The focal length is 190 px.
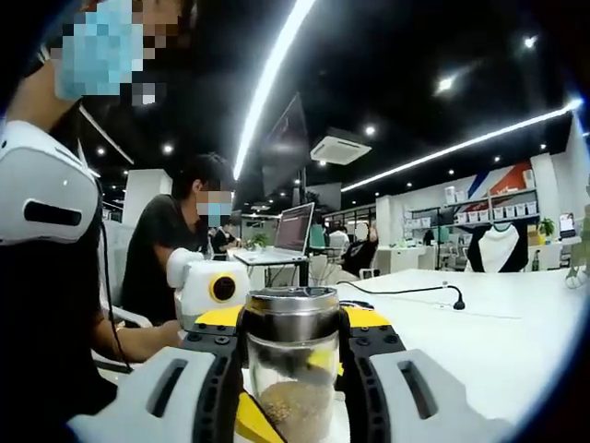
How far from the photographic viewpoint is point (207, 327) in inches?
2.90

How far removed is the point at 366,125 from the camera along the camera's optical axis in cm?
281.6

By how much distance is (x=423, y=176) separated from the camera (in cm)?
473.1

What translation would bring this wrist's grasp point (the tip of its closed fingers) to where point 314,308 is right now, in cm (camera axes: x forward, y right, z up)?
(-4.4, -0.1, 1.5)

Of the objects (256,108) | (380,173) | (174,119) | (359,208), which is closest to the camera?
(256,108)

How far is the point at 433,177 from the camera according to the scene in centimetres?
447.1

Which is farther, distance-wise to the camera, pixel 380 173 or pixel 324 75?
pixel 380 173

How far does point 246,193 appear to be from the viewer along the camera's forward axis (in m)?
6.087

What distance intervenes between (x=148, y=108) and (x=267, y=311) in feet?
11.506

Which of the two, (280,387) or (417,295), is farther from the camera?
(417,295)

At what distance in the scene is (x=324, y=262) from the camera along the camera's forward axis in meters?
2.122

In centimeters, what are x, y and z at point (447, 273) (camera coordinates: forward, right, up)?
(76.5, 82.5, -27.9)

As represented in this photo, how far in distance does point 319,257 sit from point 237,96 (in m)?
2.380

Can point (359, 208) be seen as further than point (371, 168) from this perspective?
Yes

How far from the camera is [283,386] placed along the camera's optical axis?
78mm

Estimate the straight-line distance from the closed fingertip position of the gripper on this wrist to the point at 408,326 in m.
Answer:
0.358

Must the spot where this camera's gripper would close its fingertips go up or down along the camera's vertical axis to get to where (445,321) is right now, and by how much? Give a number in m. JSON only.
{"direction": "down", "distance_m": 0.171}

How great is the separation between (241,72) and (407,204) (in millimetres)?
5468

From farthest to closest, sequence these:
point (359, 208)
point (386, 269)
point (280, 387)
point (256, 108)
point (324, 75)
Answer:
point (359, 208) > point (386, 269) > point (256, 108) > point (324, 75) > point (280, 387)

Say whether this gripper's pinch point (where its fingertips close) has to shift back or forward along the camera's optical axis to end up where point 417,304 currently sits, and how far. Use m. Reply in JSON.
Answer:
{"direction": "forward", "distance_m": 0.319}

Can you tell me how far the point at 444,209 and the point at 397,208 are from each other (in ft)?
8.467

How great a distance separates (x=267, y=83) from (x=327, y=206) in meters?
1.520

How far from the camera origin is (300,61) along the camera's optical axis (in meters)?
1.631

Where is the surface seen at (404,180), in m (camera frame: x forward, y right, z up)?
(5.067, 3.349, 1.226)

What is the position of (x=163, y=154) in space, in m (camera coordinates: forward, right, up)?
(3.527, -2.926, 1.514)

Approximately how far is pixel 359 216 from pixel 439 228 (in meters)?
3.047

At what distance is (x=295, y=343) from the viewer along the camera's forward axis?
0.079 m
